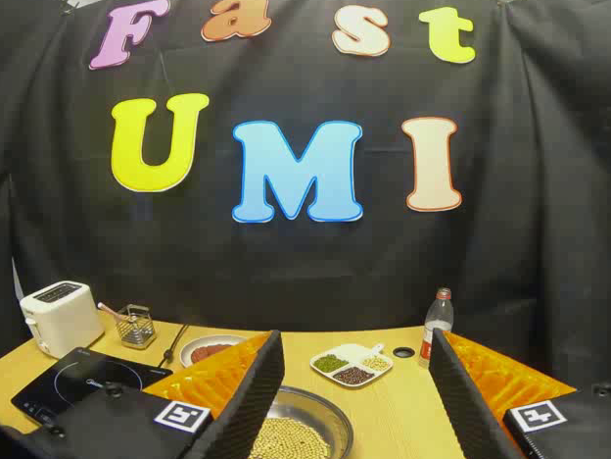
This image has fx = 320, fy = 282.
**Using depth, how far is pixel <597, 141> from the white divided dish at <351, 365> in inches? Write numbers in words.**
Thirty-four inches

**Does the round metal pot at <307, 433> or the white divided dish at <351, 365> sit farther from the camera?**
The white divided dish

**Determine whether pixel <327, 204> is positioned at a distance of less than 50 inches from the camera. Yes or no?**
Yes

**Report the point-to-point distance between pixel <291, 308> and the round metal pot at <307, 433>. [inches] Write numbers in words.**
Nineteen inches

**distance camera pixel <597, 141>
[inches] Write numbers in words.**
Nineteen inches

